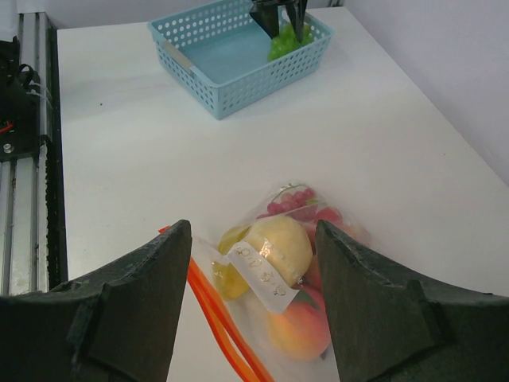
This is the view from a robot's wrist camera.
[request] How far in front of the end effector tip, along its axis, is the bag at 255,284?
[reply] about 3.4 centimetres
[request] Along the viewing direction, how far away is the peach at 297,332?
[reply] about 31.2 centimetres
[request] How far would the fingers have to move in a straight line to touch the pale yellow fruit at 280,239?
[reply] about 17.6 centimetres
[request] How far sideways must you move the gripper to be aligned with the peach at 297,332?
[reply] right: 4.3 centimetres
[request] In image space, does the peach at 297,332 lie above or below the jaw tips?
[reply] below
